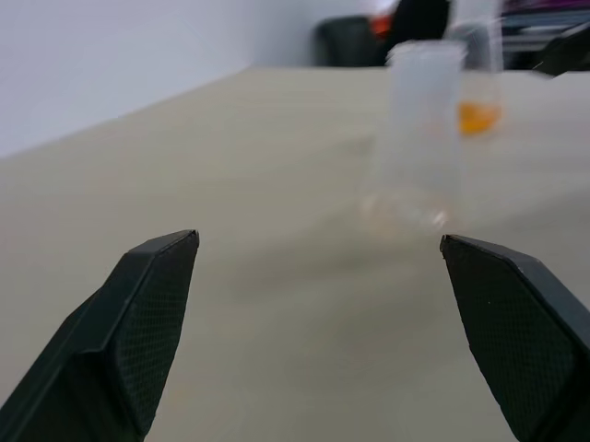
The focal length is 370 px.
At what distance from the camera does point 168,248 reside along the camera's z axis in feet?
0.266

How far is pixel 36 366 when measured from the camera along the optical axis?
54 mm

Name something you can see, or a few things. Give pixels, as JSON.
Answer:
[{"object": "bottle", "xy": [419, 138]}, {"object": "orange liquid", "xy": [479, 116]}]

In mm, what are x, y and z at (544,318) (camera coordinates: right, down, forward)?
(44, 17, 63)

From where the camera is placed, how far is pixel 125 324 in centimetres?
6.1

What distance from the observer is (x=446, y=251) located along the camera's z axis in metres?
0.102

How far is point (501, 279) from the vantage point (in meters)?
0.075

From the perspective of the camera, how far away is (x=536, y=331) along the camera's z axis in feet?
0.212

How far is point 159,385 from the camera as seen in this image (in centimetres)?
7.4

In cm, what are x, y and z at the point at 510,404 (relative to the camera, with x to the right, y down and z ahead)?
(4.3, 3.7, 7.1)

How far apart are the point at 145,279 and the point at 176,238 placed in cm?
2.2

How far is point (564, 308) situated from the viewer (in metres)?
0.062
